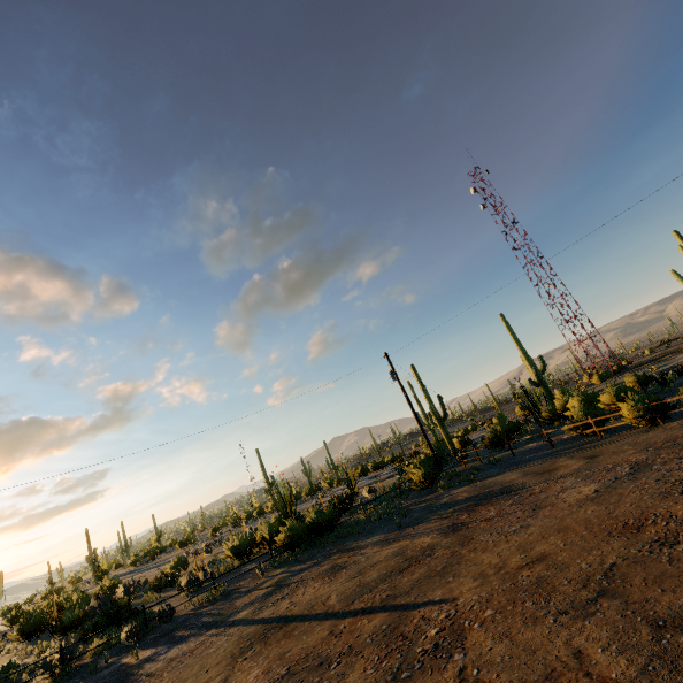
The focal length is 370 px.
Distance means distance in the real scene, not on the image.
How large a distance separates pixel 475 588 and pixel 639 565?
2688 mm

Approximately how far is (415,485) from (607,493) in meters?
14.2

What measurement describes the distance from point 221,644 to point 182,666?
98 cm

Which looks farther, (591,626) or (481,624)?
(481,624)

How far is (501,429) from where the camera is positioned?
94.7 ft

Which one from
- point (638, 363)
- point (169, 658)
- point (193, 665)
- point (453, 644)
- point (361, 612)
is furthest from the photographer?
point (638, 363)

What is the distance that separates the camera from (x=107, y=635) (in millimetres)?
14541

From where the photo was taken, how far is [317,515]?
18946 millimetres

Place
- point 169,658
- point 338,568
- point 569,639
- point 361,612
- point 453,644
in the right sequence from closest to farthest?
point 569,639
point 453,644
point 361,612
point 169,658
point 338,568

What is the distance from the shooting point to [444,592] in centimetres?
715

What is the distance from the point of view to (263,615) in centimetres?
1038

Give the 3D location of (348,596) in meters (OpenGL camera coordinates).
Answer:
(0.19, -6.50, -9.15)

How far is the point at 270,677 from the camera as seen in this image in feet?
21.4

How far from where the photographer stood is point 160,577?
919 inches

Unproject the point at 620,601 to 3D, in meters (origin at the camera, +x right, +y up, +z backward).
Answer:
(3.64, -3.42, -4.75)

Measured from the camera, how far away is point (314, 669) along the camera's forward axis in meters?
6.31

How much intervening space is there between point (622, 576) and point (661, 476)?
450cm

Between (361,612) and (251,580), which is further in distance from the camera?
(251,580)

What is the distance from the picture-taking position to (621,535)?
6.48 metres

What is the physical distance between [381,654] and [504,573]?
277 cm

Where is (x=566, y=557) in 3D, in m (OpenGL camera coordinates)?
(4.02, -3.89, -6.54)

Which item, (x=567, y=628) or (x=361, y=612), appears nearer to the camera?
(x=567, y=628)

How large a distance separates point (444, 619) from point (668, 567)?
11.0 ft
